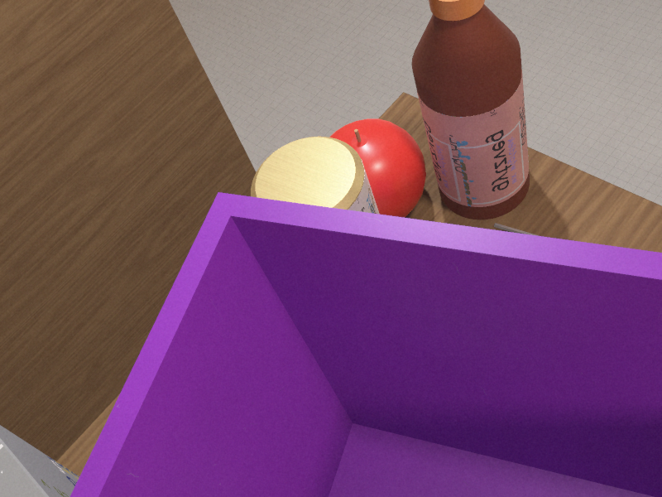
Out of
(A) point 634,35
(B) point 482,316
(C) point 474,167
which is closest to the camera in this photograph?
(B) point 482,316

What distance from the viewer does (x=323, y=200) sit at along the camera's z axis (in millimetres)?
434

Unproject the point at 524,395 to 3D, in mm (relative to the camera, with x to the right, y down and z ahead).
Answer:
(88, 67, 367)

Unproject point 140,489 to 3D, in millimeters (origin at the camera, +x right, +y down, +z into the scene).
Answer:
(-67, 85, 283)

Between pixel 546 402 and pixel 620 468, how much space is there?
7.3 cm

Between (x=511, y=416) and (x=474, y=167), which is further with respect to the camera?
(x=474, y=167)

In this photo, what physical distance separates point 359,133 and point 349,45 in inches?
56.72

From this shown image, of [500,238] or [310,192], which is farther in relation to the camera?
[310,192]

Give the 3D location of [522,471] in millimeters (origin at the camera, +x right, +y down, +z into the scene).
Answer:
(107, 124, 447)

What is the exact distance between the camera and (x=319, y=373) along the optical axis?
42.4 cm

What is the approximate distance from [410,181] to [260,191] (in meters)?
0.118

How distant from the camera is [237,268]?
1.068 ft

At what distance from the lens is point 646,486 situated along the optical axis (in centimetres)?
41.4

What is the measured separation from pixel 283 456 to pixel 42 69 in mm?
527

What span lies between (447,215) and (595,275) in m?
0.296

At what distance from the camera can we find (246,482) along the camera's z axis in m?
0.362

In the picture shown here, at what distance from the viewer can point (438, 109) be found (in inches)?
18.54

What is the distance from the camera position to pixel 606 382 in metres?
0.328

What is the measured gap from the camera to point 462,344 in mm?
343

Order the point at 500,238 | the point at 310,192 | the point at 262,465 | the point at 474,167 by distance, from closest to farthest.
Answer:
the point at 500,238 < the point at 262,465 < the point at 310,192 < the point at 474,167

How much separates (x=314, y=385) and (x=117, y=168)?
1.799 ft

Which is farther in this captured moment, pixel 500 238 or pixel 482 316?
pixel 482 316

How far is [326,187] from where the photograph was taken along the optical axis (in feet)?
1.440
